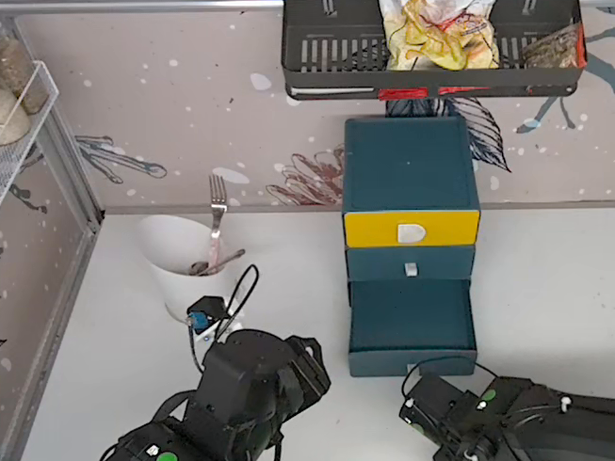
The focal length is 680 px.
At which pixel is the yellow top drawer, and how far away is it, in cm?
(415, 228), 94.4 cm
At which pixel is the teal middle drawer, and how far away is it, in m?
(417, 262), 1.002 m
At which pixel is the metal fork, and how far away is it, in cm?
(218, 188), 104.3 cm
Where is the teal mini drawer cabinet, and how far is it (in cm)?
(411, 212), 92.1 cm
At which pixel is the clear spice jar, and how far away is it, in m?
(13, 63), 0.863 m
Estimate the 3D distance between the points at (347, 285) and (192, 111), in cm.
40.2
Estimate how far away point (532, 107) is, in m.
1.16
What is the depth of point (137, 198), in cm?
125.9
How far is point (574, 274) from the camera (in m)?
1.13
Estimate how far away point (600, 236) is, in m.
1.20
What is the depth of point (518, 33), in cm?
95.6
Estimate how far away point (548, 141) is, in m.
1.20
